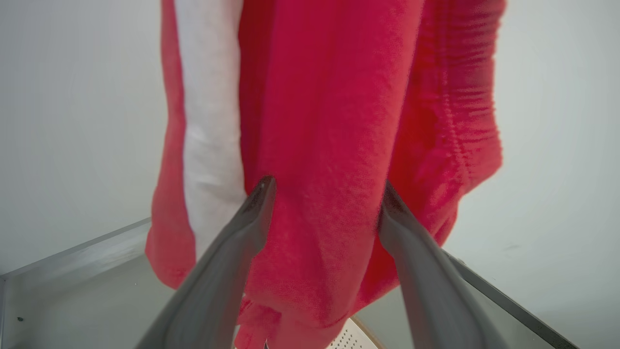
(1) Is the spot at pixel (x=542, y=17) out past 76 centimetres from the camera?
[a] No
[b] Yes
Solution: a
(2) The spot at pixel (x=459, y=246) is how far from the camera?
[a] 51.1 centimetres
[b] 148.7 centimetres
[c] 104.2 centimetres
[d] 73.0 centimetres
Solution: d
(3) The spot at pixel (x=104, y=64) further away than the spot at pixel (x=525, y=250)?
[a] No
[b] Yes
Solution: a
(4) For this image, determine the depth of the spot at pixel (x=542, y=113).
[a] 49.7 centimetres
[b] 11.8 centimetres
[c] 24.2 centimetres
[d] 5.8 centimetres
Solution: a
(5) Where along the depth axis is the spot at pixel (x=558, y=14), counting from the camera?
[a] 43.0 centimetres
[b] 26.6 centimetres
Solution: a
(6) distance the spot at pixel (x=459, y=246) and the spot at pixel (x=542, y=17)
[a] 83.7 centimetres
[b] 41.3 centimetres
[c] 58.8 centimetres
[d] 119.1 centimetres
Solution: c
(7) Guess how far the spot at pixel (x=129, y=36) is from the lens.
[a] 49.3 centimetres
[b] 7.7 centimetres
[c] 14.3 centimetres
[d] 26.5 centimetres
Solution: a
